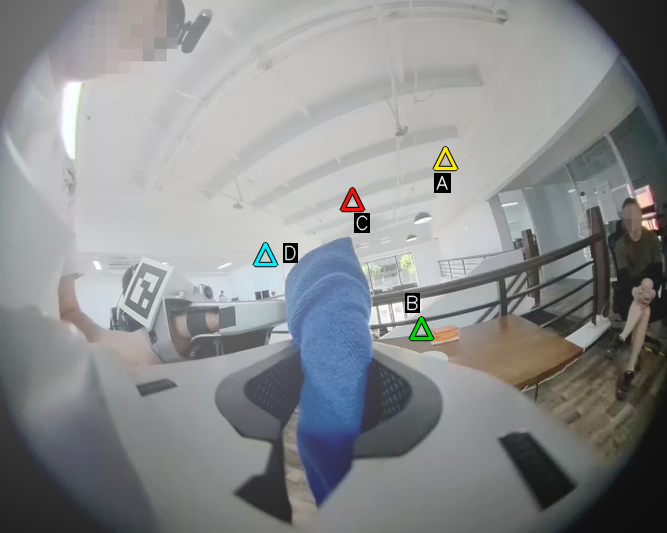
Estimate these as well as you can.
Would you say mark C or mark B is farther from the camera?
mark C
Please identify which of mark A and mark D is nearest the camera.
mark A
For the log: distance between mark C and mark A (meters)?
approx. 2.91 m
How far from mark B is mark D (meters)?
approx. 4.56 m
